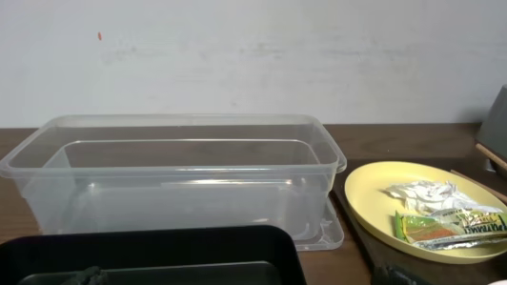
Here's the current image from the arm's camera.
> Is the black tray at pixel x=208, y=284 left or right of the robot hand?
Looks like left.
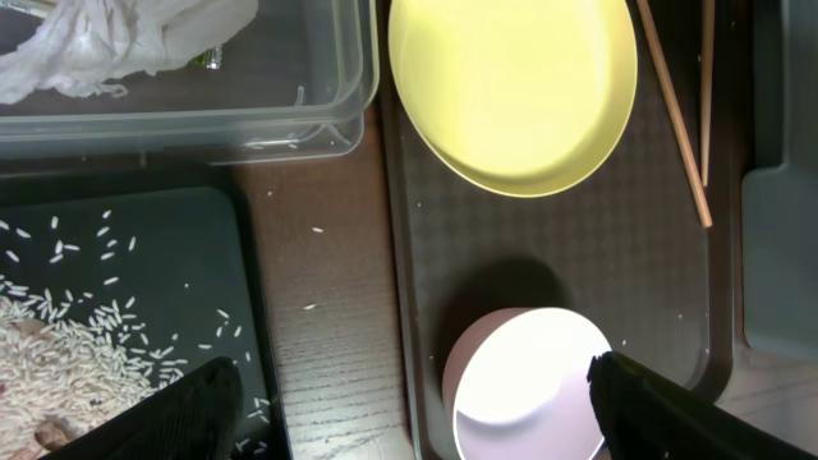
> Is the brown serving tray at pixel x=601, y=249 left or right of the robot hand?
Looks like right.
